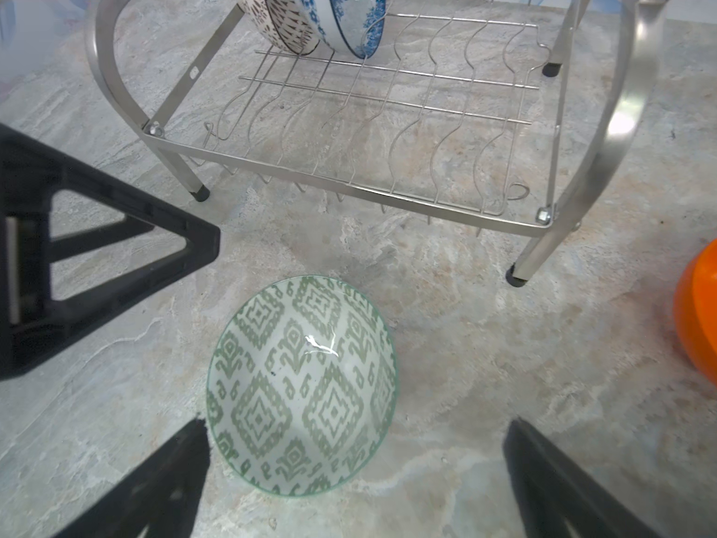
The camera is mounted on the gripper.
### Which way and how far, horizontally and vertically, to line the fingers up with the blue floral bowl at (x=355, y=13) in cm?
The move is 0.9 centimetres to the left and 15.5 centimetres up.

### Is the gripper more to the left than the white lattice bowl at (x=302, y=389) is?
No

### How much approach distance remains between the fingertips and the blue floral bowl at (x=355, y=13) in cm?
The blue floral bowl at (x=355, y=13): 32.6 centimetres.

### Guess how far the white lattice bowl at (x=302, y=389) is from the lens. (Unit: cm)
It's 24.1 centimetres away.

